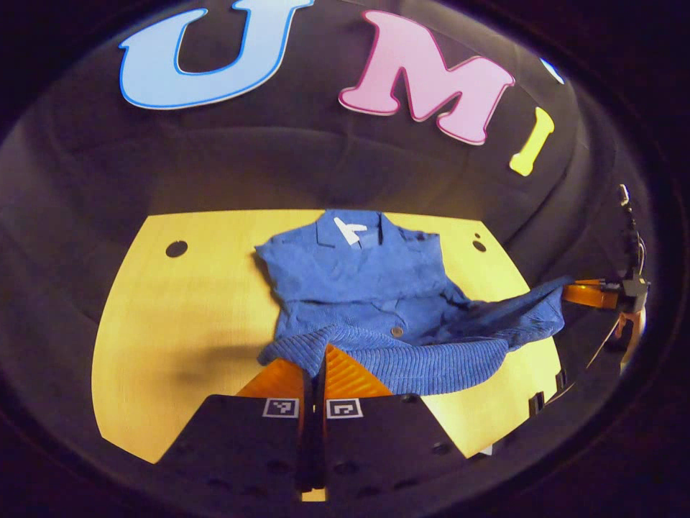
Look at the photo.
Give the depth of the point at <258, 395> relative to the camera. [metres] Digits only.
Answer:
0.078
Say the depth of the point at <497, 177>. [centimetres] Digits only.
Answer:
55.1
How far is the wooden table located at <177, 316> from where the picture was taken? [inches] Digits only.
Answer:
12.3
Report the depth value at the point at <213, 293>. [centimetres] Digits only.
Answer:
36.6
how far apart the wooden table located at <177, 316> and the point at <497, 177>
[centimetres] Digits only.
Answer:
89.6
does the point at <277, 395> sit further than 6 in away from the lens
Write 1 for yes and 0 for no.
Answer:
0
